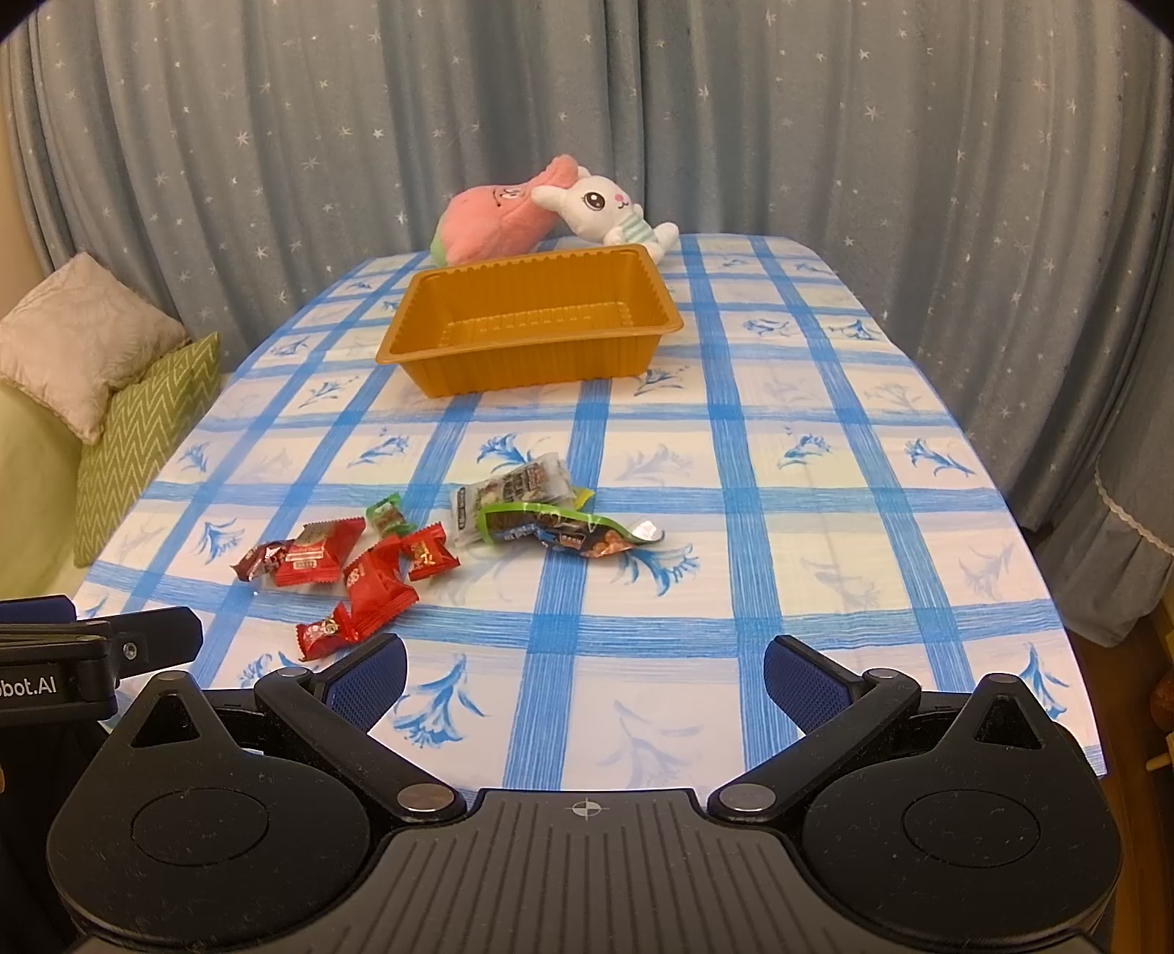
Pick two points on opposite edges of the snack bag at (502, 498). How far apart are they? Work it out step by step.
Real size ≈ 8.5 cm
Endpoints: (452, 519), (567, 472)
Apparent size = √((567 − 452)² + (519 − 472)²) = 124 px
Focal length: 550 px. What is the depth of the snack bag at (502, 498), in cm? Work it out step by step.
Depth = focal length × real size / apparent size = 550 × 8.5 / 124 = 37.7 cm
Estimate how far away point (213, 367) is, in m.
0.949
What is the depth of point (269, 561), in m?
0.331
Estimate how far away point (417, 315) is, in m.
0.539
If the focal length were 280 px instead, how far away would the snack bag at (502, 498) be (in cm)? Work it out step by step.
Depth = focal length × real size / apparent size = 280 × 8.5 / 124 = 19.2 cm
